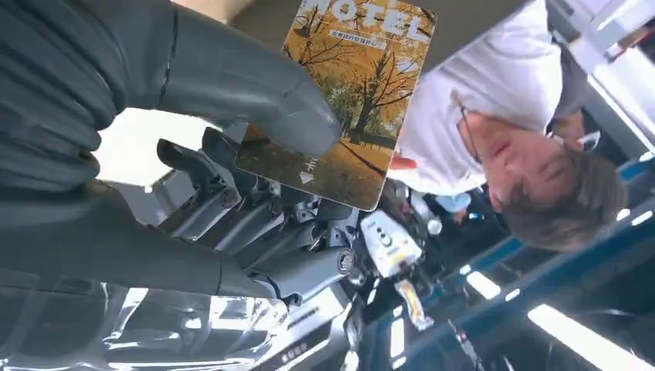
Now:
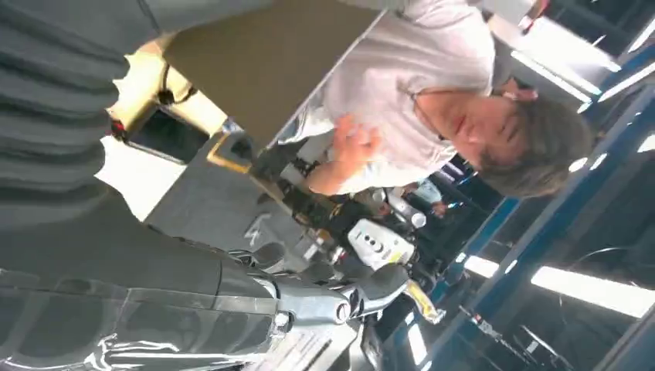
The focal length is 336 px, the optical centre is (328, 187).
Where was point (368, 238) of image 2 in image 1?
[379, 230]
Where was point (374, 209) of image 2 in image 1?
[394, 204]
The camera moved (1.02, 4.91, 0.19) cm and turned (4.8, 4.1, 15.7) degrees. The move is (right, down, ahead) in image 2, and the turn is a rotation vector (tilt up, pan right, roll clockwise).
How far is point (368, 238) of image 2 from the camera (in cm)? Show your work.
Match in image 1: (379, 230)
Lens distortion: small
With the camera's turn undone = (379, 230) rotated by (-4.8, -4.1, -15.7) degrees = (369, 246)
Parallax in y = 246 − 238 = 8 px, too small to triangulate
Depth ≈ 212.2 cm
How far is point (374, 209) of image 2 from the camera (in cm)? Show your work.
Match in image 1: (394, 204)
Lens distortion: small
With the camera's turn undone = (394, 204) rotated by (-4.8, -4.1, -15.7) degrees = (376, 217)
Parallax in y = 217 − 209 = 8 px, too small to triangulate
Depth ≈ 230.8 cm
